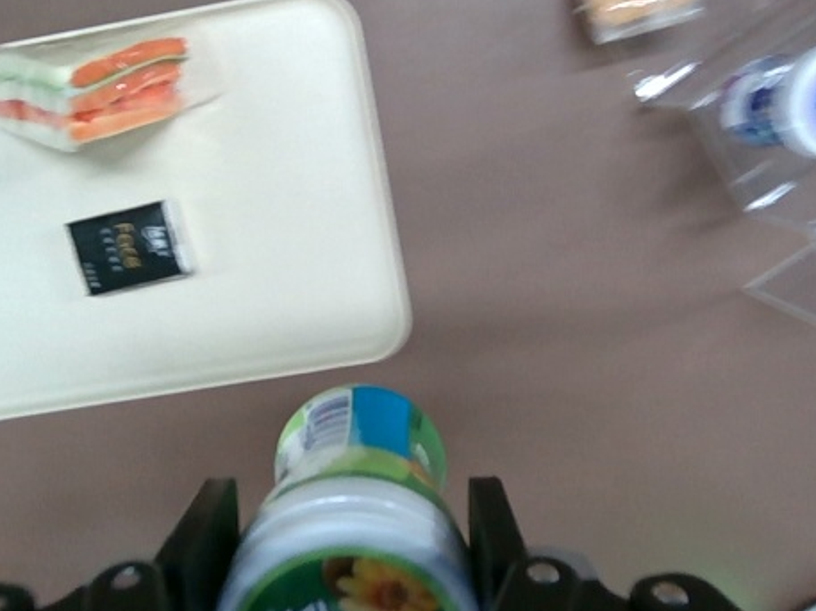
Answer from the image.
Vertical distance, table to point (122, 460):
0 centimetres
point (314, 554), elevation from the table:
38 centimetres
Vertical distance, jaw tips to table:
35 centimetres
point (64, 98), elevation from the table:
10 centimetres
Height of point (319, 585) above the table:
38 centimetres
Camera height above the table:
50 centimetres
